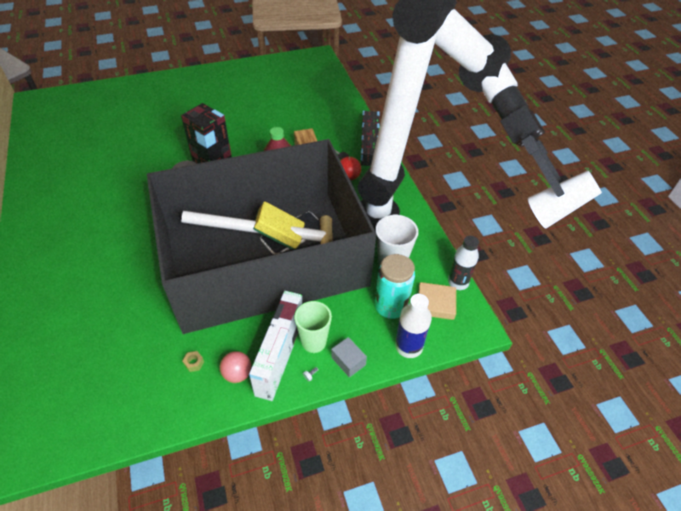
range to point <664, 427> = 179 centimetres.
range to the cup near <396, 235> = 116 centimetres.
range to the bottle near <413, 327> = 95 centimetres.
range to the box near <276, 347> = 93 centimetres.
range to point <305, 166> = 122 centimetres.
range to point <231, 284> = 98 centimetres.
